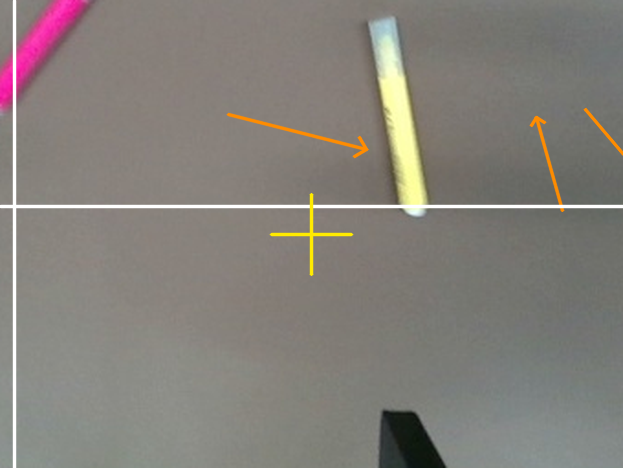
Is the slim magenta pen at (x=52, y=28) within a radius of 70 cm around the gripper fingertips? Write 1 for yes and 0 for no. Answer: 1
